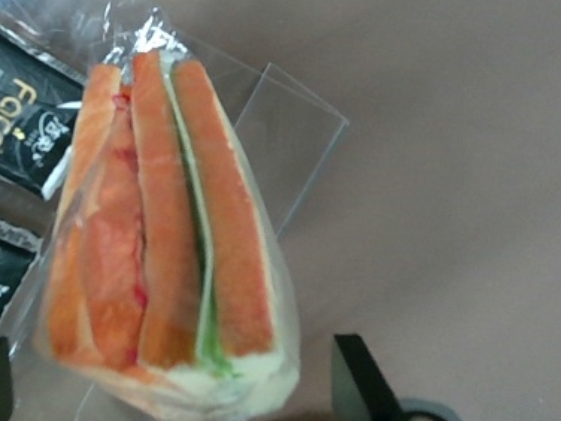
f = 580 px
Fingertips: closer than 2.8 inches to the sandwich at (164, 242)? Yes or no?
yes
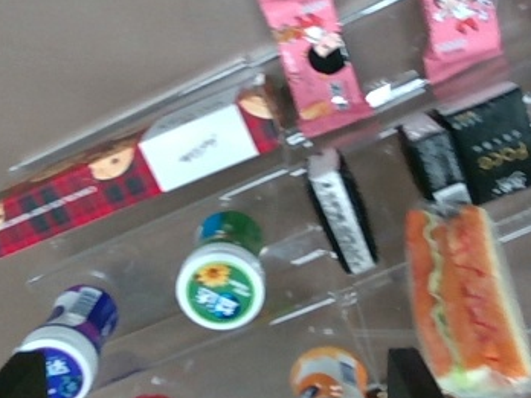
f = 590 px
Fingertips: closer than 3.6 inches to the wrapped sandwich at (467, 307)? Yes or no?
no
